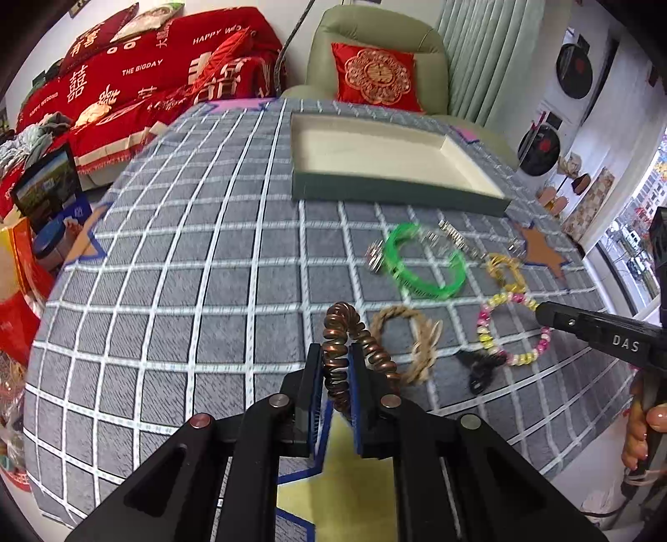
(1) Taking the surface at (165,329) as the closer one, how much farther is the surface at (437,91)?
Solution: 86.4 centimetres
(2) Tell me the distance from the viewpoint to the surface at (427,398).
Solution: 15.2 centimetres
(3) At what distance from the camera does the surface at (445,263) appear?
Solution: 22.9 centimetres
